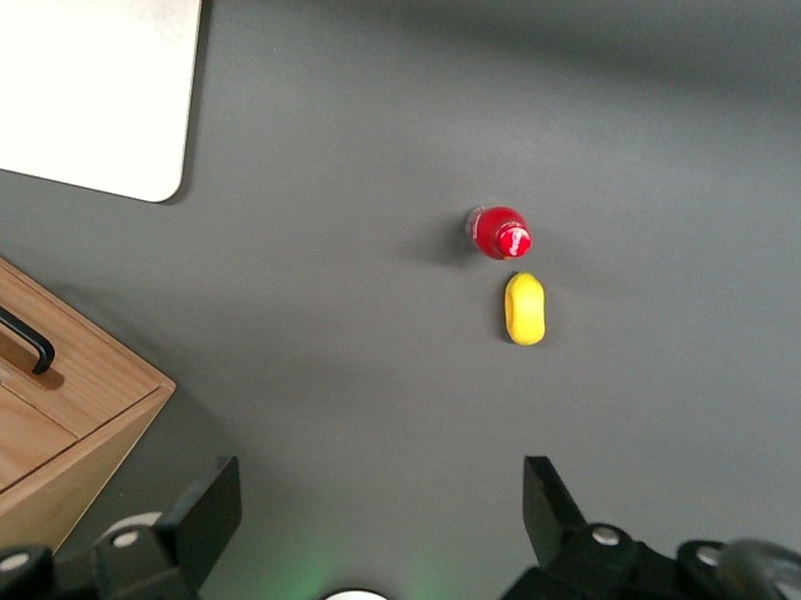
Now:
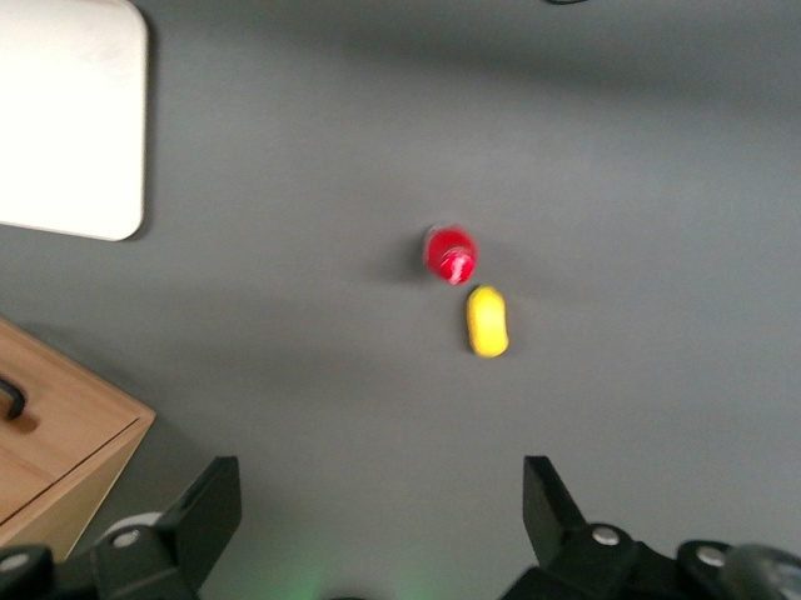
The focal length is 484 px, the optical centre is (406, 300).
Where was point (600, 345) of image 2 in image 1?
[636, 342]
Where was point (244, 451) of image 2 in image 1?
[262, 430]
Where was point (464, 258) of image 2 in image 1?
[522, 232]
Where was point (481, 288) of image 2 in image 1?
[521, 274]
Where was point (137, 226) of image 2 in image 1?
[174, 190]
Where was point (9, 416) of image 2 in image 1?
[33, 372]
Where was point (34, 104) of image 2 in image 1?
[81, 58]
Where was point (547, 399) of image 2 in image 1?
[579, 394]
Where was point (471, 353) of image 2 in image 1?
[506, 340]
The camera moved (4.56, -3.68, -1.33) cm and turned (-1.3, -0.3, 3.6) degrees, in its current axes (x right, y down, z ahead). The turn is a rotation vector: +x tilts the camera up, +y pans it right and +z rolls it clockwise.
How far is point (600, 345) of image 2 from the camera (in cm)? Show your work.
Match in image 1: (636, 342)
Lens distortion: small
Corrected for the turn = (636, 342) rotated by (1.3, 0.3, -3.6) degrees = (641, 316)
Disparity in x = 641 - 600 = 41 px
Pixels from centre = 641 - 406 = 235 px
Depth = (focal length * move right - pixels from centre * move ahead) / disparity = (484 * 4.56 - 235 * (-1.33)) / 41 = (2207.04 - (-312.55)) / 41 = 2519.59 / 41 = 61.5 cm
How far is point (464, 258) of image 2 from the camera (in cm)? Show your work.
Match in image 1: (522, 232)
Lens distortion: small
Corrected for the turn = (522, 232) rotated by (1.3, 0.3, -3.6) degrees = (520, 213)
Disparity in x = 520 - 464 = 56 px
Pixels from centre = 520 - 406 = 114 px
Depth = (focal length * move right - pixels from centre * move ahead) / disparity = (484 * 4.56 - 114 * (-1.33)) / 56 = (2207.04 - (-151.62)) / 56 = 2358.66 / 56 = 42.1 cm
